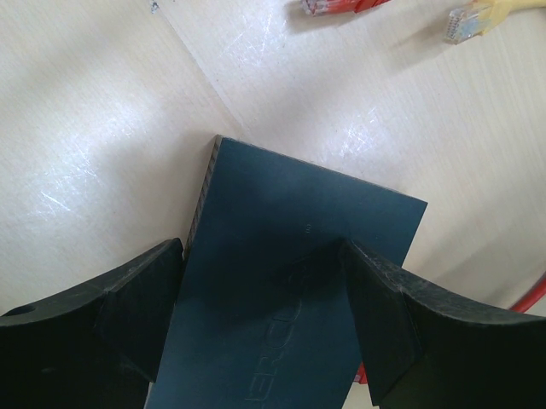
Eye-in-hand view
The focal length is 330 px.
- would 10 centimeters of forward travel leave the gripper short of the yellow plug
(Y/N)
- N
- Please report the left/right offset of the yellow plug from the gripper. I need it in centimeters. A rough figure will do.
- Around 10 centimeters right.
